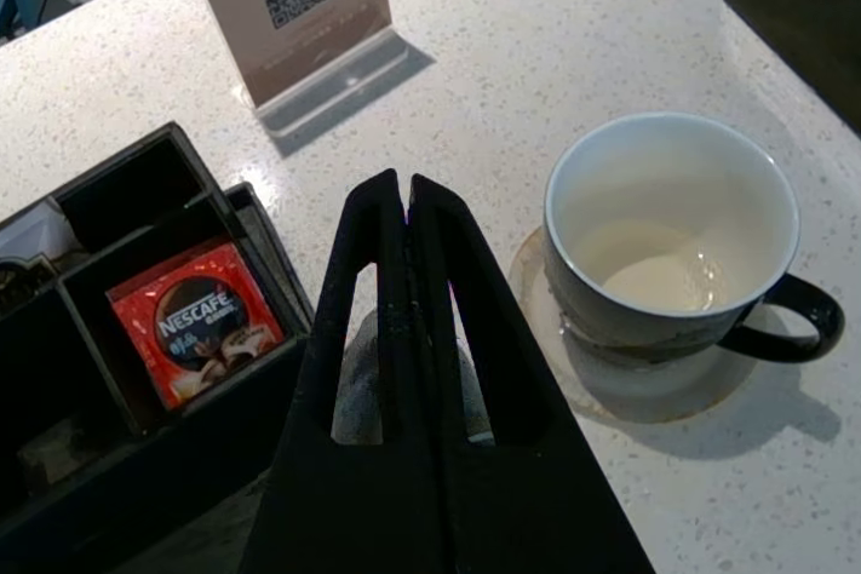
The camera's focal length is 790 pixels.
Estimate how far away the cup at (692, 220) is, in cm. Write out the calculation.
True span ~ 9.4 cm
Endpoints: (690, 116), (695, 353)
Apparent span = sqrt((695 - 690)**2 + (353 - 116)**2) = 237 px
Distance = focal length * true span / apparent span = 790 * 9.4 / 237 = 31.3 cm
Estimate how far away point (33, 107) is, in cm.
51.0
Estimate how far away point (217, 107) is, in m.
0.484
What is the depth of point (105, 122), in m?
0.494
